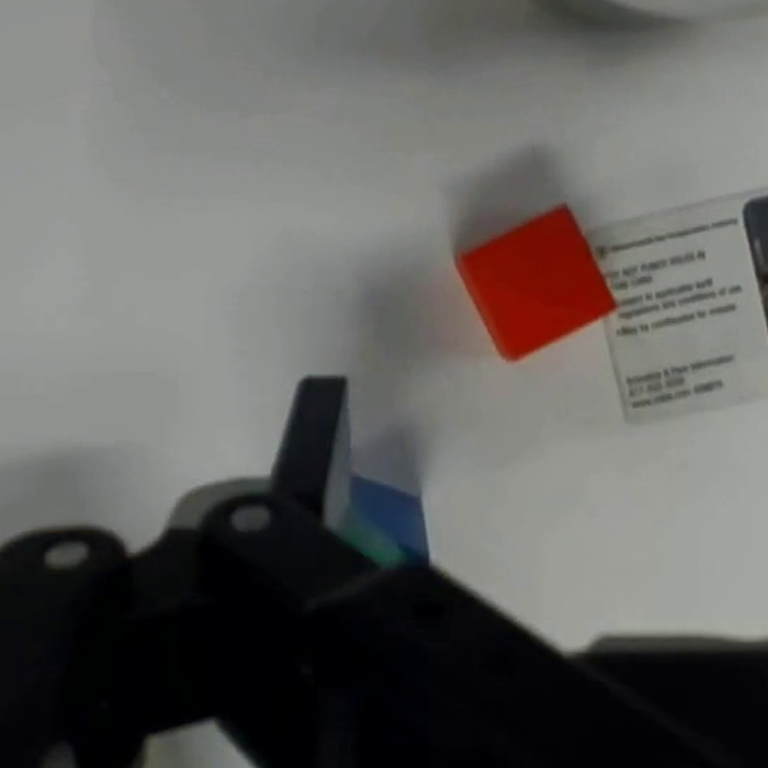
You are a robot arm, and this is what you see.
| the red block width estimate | 31 millimeters |
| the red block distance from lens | 251 millimeters |
